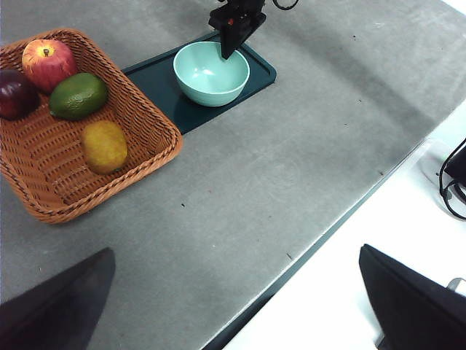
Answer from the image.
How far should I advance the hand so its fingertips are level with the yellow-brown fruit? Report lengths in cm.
30 centimetres

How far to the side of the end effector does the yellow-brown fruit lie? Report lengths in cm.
Left by 17 centimetres

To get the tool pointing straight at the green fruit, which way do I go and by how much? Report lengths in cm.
Left by 22 centimetres, up by 1 centimetre

